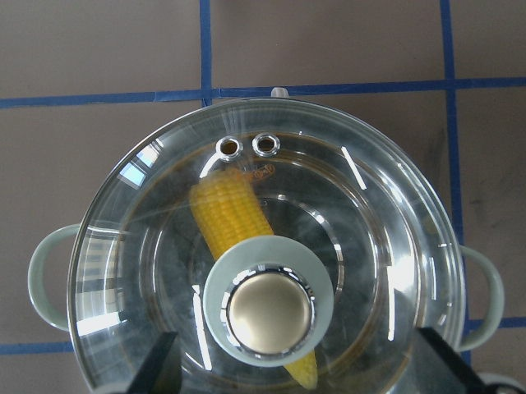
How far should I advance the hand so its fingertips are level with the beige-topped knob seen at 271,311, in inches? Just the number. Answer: 0.3
